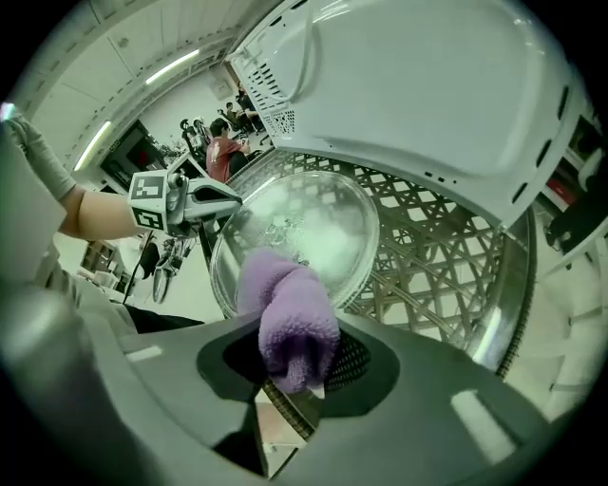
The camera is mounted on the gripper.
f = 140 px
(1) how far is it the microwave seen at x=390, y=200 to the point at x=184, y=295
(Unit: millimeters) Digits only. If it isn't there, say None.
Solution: None
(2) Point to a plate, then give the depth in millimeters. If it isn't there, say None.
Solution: x=304, y=229, 202 millimeters
